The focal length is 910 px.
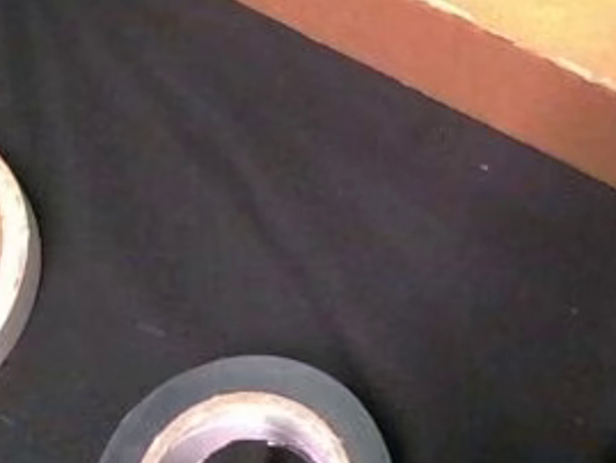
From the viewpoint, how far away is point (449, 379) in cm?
21.2

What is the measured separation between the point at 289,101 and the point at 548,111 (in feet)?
0.241

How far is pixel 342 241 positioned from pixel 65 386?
2.92 inches

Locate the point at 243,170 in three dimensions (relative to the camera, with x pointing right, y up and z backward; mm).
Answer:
(-17, 16, -245)

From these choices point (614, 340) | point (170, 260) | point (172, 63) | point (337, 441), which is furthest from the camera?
point (172, 63)

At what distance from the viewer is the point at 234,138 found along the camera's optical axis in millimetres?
250

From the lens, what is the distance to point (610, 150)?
0.221m

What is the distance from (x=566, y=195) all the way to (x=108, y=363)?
4.83 inches

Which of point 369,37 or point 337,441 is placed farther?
point 369,37

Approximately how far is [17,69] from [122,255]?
71mm

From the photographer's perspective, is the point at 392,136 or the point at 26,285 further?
the point at 392,136

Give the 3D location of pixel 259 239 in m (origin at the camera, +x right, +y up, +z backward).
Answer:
(-0.012, -0.002, -0.235)

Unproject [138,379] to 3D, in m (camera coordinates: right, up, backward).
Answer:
(-0.039, -0.034, -0.219)

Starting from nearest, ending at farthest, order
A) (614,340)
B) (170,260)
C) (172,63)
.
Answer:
(614,340)
(170,260)
(172,63)

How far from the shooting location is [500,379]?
211 millimetres

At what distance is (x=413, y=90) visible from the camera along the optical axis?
0.254 metres

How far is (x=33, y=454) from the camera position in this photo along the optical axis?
21.2 centimetres

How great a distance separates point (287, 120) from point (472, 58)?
0.056 meters

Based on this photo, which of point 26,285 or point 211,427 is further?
point 26,285

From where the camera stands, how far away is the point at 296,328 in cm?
22.2

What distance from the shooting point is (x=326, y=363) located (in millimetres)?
217

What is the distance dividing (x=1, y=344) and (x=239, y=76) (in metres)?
0.096

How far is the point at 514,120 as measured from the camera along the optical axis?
0.236m
